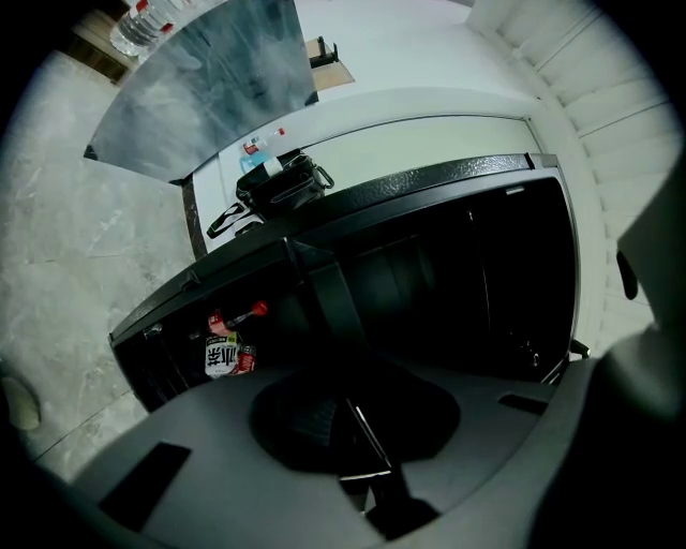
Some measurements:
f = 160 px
<question>Check if the surface at x=381, y=136 is closer to camera than the black bag near x=281, y=183.</question>
<answer>no</answer>
<question>Check if the surface at x=447, y=156 is closer to camera than the surface at x=359, y=220.</question>
<answer>no</answer>
<question>Check if the surface at x=285, y=137 is closer to camera than the surface at x=340, y=139.</question>
<answer>yes</answer>
